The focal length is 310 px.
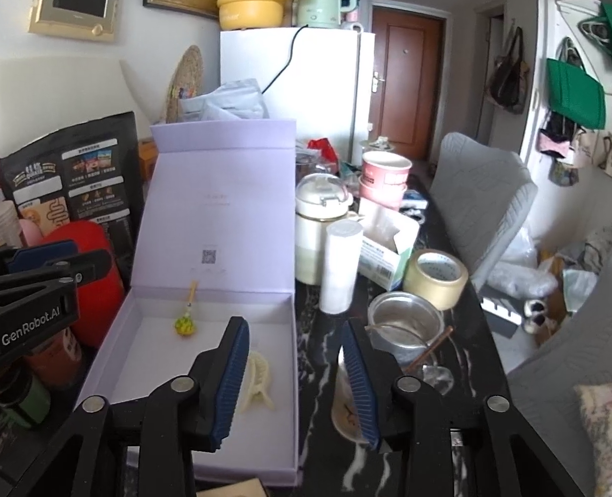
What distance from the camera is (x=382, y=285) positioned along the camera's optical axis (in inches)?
19.00

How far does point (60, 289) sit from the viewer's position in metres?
0.091

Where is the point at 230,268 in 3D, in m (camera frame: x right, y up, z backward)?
(-0.095, -0.025, -0.381)

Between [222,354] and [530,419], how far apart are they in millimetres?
547

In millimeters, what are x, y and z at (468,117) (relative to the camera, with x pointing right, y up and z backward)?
(1648, 1308, -2586)

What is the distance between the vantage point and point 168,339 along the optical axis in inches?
14.29

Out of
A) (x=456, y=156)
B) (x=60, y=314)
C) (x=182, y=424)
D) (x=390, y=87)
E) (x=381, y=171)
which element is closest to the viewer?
(x=182, y=424)

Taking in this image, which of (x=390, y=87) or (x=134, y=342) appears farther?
(x=390, y=87)

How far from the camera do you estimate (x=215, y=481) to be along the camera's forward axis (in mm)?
222

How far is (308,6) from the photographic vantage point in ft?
2.481

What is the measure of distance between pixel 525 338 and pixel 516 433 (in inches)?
66.08

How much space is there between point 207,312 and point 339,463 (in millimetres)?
251

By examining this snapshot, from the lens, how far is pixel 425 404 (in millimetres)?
70

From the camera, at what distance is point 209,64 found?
3.038 feet

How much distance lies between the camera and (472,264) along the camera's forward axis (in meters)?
0.549

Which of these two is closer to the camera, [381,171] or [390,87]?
[381,171]

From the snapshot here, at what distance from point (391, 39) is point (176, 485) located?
3974 mm

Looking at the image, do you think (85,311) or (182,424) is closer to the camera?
(182,424)

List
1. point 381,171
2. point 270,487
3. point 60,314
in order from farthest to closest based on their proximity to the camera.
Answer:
point 381,171 > point 270,487 > point 60,314

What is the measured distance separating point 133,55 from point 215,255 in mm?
576

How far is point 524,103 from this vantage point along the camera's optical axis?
4.667 feet

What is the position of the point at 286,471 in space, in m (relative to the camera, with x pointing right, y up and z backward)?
(-0.014, -0.181, -0.201)

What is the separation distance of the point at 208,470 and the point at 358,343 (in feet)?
0.687
